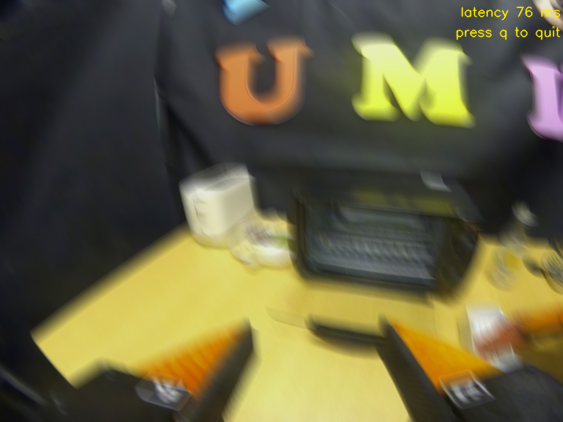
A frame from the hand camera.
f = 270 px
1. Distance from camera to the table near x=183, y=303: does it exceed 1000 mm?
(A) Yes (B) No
B
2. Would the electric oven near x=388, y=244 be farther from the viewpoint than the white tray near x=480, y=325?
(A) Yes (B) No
A
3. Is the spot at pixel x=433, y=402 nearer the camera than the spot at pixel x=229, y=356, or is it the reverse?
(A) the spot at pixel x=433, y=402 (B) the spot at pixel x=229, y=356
A
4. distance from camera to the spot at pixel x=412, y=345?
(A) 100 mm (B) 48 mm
A
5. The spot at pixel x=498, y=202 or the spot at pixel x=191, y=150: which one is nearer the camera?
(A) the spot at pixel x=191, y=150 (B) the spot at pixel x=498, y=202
B
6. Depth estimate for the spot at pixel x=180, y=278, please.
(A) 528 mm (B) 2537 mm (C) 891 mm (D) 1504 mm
A
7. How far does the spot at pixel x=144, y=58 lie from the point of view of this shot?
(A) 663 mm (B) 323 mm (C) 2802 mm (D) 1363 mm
A
